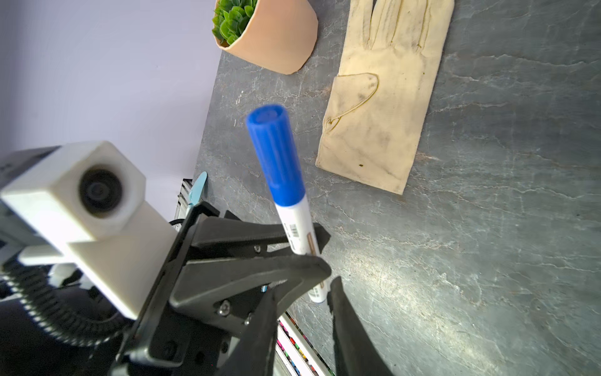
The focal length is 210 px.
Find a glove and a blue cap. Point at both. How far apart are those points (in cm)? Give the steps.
Glove: at (382, 84), depth ≈ 26.5 cm
Blue cap: at (282, 150), depth ≈ 7.5 cm
Gap in the image plane ≈ 14.9 cm
Depth gap = 26.5 − 7.5 = 19.0 cm
Straight-line distance = √(gap in the image plane² + depth gap²) = √(14.9² + 19.0²) = 24.1 cm
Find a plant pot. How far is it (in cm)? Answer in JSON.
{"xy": [276, 41], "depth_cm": 29.9}
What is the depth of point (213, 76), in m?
0.62
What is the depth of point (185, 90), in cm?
59.3
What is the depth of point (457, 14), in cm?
22.2
